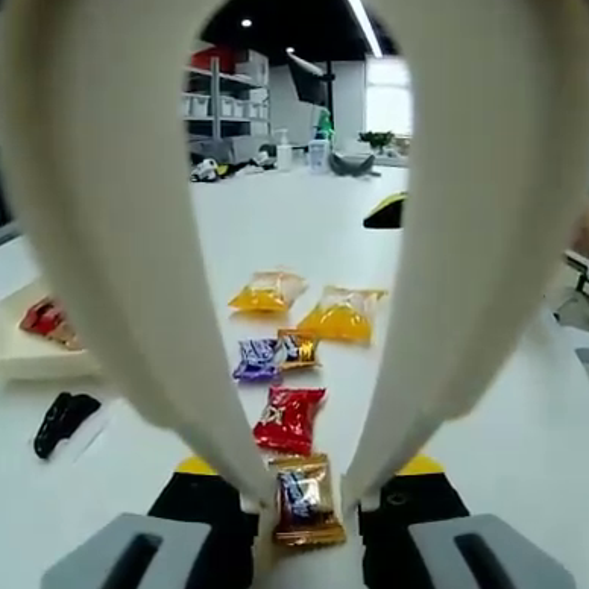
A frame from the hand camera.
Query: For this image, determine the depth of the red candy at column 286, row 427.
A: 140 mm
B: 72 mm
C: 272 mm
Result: A
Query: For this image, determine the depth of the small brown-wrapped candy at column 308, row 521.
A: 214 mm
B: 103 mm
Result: B
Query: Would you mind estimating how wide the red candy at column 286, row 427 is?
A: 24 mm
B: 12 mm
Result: A
